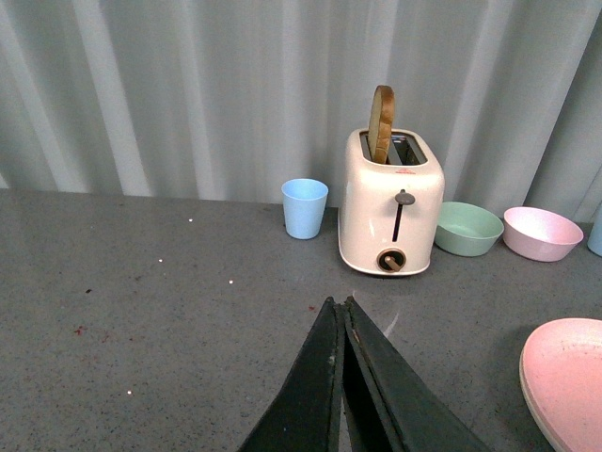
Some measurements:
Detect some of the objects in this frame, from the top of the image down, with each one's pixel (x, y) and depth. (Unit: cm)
1. brown bread slice: [383, 106], 51.3 cm
2. blue cup: [304, 200], 58.9 cm
3. cream toaster: [388, 213], 49.0 cm
4. green bowl: [463, 229], 68.6 cm
5. pink bowl: [531, 233], 67.3 cm
6. blue cup: [594, 241], 63.6 cm
7. pink plate: [561, 361], 41.8 cm

